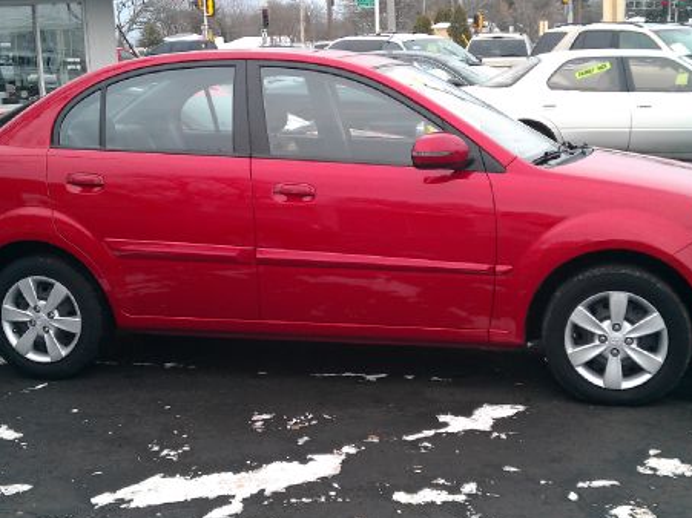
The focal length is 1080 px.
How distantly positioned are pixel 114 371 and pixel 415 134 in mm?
2162

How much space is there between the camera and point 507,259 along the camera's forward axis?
5.12 metres

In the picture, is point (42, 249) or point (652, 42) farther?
point (652, 42)

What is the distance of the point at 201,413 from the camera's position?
5238mm

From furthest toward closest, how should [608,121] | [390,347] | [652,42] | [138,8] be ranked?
[138,8]
[652,42]
[608,121]
[390,347]

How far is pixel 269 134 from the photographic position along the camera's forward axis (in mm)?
5445

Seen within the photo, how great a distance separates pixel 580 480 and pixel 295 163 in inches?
82.4

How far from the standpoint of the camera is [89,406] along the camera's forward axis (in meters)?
5.41

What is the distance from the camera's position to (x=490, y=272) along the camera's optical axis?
16.8 ft

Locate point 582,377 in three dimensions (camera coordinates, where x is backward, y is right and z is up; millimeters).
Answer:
(-5144, 1131, -569)

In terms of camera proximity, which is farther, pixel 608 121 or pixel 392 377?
pixel 608 121

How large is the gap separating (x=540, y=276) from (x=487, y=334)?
1.29 ft

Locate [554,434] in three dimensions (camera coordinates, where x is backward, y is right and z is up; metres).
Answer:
(-4.83, 0.94, -0.79)

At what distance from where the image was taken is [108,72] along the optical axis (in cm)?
575

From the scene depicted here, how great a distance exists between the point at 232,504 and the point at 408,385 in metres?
1.58

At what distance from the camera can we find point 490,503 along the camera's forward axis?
13.6ft

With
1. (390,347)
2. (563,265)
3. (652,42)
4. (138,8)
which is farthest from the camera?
(138,8)

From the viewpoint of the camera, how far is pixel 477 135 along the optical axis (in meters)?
5.27

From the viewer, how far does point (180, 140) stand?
556 cm

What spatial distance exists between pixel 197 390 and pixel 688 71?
27.7 feet

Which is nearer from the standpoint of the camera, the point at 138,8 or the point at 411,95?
the point at 411,95

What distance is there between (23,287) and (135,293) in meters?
0.63

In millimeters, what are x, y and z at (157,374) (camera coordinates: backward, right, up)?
(-5906, -1038, -637)
